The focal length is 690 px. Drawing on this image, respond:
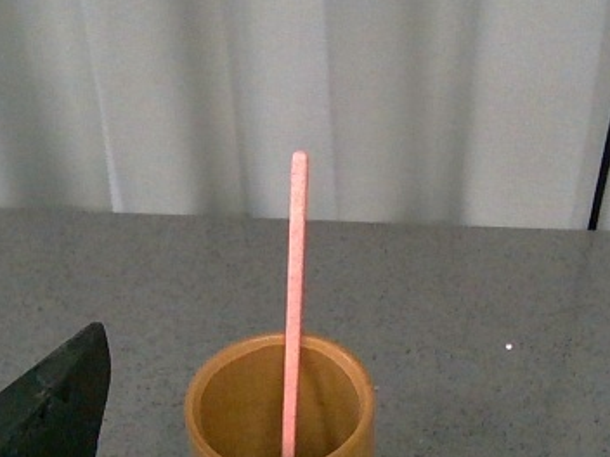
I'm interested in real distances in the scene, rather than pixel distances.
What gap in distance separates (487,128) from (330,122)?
13.8cm

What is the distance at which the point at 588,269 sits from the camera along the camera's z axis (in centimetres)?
58.2

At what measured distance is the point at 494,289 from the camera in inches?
22.21

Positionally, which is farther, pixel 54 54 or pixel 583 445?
pixel 54 54

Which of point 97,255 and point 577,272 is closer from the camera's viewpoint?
point 577,272

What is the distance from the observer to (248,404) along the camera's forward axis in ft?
1.100

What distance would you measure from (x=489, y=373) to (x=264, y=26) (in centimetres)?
32.5

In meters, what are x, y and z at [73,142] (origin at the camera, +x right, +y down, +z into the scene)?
(-0.231, -0.086, 0.692)

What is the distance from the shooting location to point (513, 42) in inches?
21.43

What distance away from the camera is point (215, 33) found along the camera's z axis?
608 millimetres

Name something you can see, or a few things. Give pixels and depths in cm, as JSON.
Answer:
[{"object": "chopstick", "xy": [293, 302], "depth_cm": 31.6}]

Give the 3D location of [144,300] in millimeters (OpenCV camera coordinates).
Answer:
(-130, 58, 568)

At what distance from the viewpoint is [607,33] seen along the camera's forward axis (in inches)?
20.81

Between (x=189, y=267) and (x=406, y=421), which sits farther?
(x=189, y=267)

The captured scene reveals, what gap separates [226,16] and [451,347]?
336mm

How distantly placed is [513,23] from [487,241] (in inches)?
7.68

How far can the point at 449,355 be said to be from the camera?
50.2 cm

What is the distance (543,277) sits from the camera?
57.5cm
